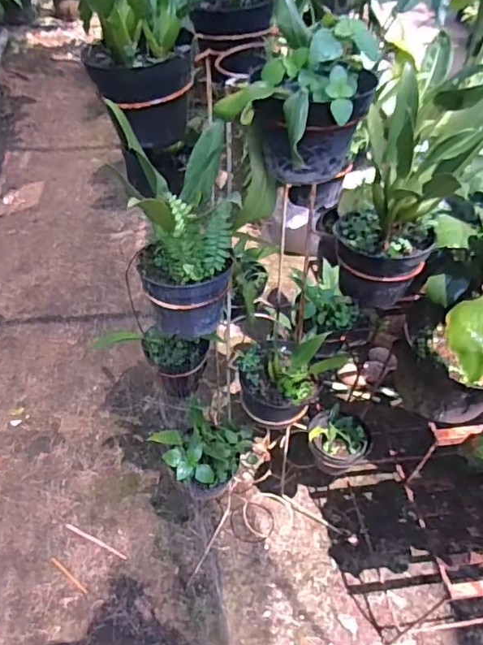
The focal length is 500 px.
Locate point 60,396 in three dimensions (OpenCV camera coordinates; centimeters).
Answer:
(-71.7, 29.3, 190.5)

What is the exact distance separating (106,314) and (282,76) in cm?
177.4

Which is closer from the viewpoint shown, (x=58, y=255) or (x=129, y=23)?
(x=129, y=23)

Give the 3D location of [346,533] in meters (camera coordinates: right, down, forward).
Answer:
(0.330, 0.669, 1.545)

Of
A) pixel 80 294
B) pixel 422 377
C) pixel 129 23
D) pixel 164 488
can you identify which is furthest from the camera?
pixel 80 294

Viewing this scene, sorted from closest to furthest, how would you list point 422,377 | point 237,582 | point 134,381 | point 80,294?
point 422,377 → point 237,582 → point 134,381 → point 80,294

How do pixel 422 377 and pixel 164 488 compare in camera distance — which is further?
pixel 164 488

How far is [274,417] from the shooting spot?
3.185 ft

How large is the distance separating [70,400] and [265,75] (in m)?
1.58

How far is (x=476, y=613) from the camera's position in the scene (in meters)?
1.41

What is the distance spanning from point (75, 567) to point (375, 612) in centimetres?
89.8

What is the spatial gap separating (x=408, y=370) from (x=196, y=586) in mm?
892

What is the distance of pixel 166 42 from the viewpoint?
716 mm

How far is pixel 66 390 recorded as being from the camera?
1.92 meters

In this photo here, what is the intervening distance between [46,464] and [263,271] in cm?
106.8

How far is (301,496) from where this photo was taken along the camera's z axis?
163.9cm

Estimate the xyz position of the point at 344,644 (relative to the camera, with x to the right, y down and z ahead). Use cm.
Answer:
(28.4, 88.6, 130.9)

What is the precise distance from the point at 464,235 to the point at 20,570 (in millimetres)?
1474

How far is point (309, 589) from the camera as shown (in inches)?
55.64

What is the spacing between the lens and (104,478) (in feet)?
5.41

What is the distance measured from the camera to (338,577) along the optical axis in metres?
1.45

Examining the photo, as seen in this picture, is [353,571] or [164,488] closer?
[353,571]

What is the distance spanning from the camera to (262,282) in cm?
123.0
